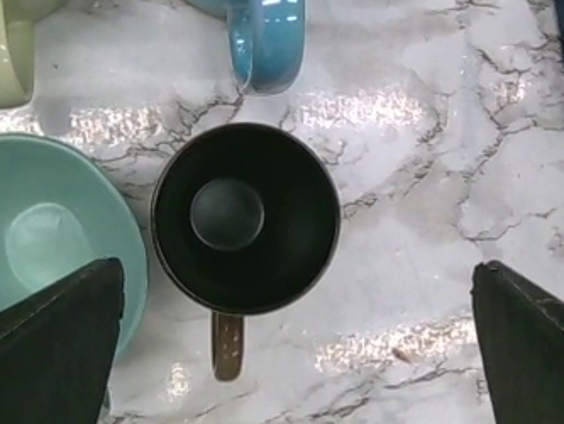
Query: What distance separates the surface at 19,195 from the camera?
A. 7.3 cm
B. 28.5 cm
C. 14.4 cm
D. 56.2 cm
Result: B
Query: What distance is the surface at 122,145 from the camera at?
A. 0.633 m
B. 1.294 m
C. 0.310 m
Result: C
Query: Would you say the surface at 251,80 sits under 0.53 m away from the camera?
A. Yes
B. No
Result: A
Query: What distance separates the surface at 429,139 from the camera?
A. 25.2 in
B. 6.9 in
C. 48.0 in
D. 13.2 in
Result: D
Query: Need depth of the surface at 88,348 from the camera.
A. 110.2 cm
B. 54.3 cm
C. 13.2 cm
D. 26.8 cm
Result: C
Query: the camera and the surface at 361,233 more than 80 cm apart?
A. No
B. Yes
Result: A
